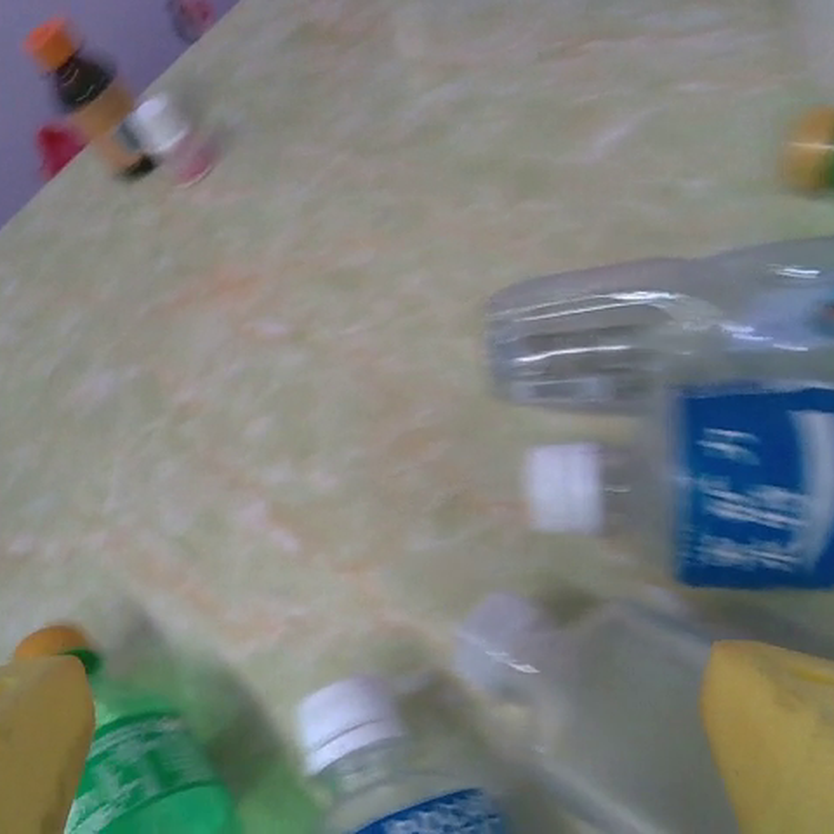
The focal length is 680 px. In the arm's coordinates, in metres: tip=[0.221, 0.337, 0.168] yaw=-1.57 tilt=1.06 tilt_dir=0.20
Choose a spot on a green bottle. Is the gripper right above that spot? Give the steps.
Green bottle: at (146, 782)
Going straight down, the gripper lands at: (526, 769)
Gap right in the image ≈ -0.116 m
Gap up in the image ≈ 0.001 m
Image right, in the arm's axes = (cos(yaw), sin(yaw)) = (cos(-1.57), sin(-1.57)) = (0.001, -1.000)
Image up, in the arm's axes = (-sin(yaw), cos(yaw)) = (1.000, 0.001)
Move = gap right × image right + gap up × image up = -0.116 × (0.001, -1.000) + 0.001 × (1.000, 0.001) = (0.001, 0.116) m
Target = tip + move = (0.221, 0.337) + (0.001, 0.116) = (0.222, 0.453) m
Distance to move = √(0.001² + 0.116²) = 0.116 m
Lined up (within 0.02 m)? 0.116 ≥ 0.02, so no
